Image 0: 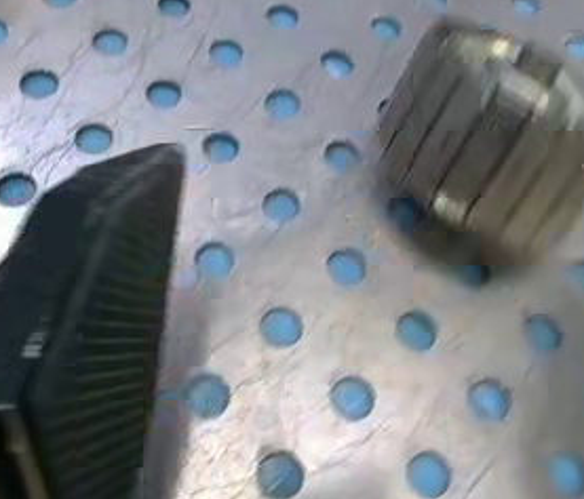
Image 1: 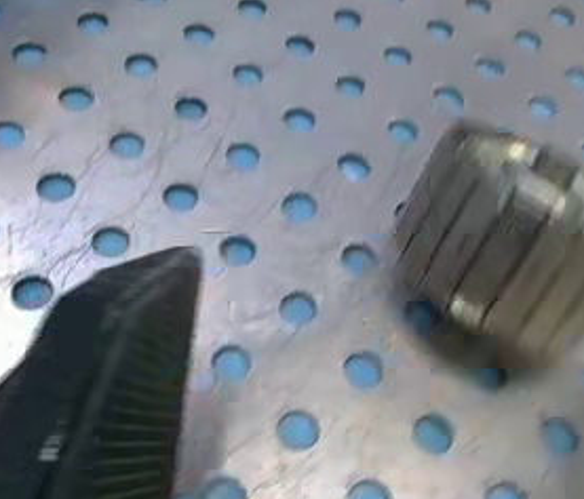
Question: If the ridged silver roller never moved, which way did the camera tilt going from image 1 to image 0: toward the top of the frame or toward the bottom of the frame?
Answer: toward the bottom of the frame

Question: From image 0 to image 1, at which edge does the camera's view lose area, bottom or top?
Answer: bottom

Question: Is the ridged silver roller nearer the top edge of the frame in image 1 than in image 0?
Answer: no

